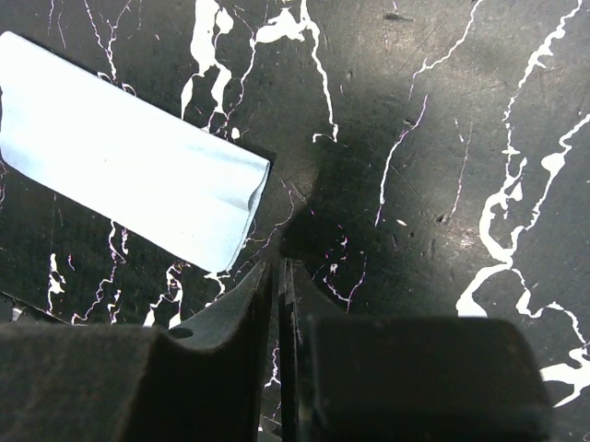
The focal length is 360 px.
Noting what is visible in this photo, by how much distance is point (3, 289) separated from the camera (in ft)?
0.735

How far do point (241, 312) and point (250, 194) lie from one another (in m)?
0.082

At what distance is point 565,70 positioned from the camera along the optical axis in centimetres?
12.1

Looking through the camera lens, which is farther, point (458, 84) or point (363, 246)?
point (363, 246)

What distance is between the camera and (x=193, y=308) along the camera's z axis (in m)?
0.192

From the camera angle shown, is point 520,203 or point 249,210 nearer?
point 520,203

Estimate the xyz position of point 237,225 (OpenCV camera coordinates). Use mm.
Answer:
(-27, 0, 168)

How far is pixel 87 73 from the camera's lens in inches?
6.43

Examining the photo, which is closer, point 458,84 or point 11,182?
point 458,84

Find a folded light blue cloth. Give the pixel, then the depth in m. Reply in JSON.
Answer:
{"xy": [130, 176], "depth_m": 0.173}

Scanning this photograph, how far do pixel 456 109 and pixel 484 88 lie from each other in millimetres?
11

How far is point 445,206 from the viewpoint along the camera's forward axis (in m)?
0.144

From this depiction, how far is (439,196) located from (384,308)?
0.184ft

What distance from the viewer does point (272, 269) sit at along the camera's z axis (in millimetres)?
171

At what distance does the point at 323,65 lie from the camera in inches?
5.47

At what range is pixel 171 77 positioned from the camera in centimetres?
15.5

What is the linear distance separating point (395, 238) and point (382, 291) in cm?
2.6

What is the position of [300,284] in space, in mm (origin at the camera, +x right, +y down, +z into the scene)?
(1, 18, 110)
